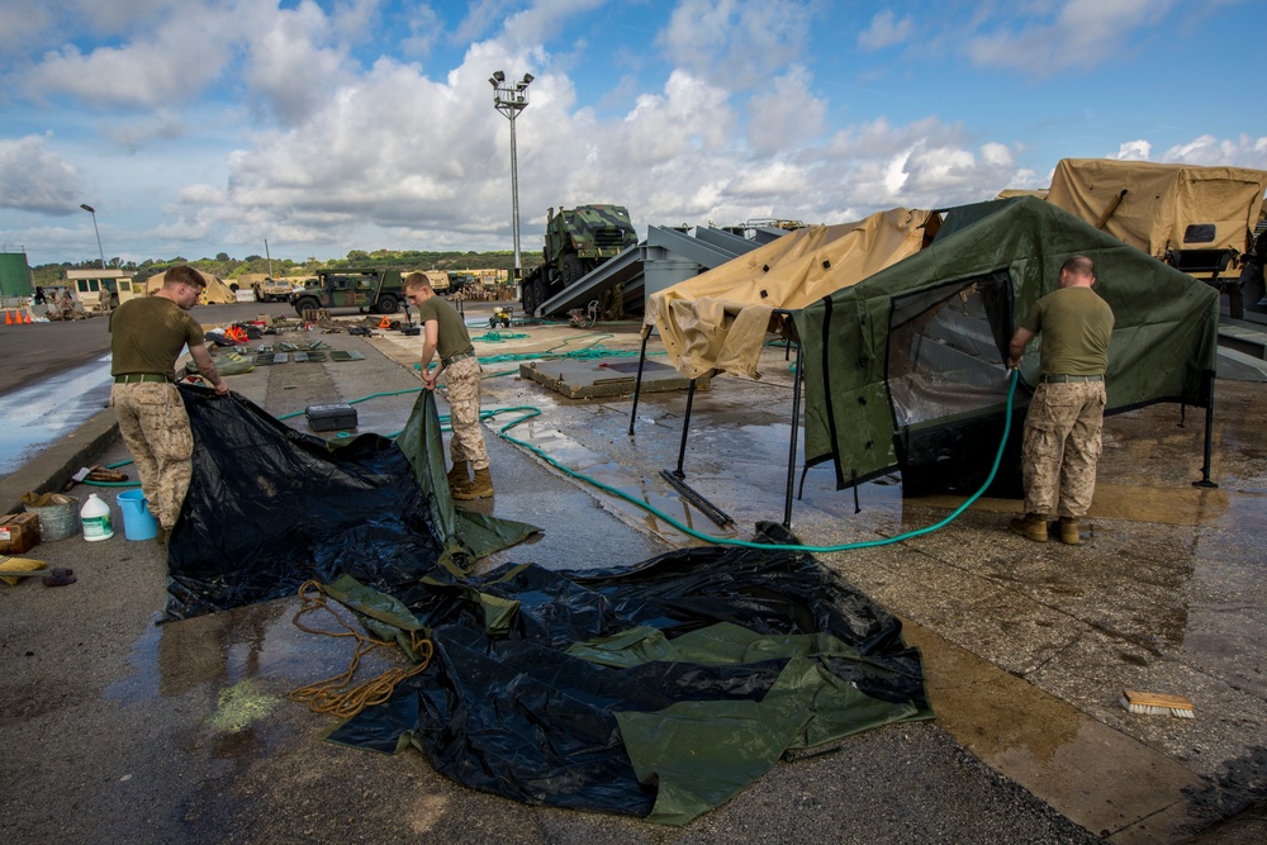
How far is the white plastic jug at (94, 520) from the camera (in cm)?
472.7
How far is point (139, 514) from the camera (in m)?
4.789
